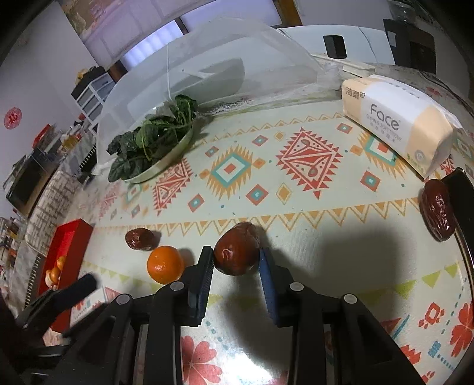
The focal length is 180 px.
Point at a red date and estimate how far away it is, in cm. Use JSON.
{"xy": [237, 252], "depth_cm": 11.1}
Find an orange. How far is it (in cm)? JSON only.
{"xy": [164, 264], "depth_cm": 14.0}
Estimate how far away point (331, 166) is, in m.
0.160
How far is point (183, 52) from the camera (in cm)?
28.2
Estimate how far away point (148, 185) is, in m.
0.269
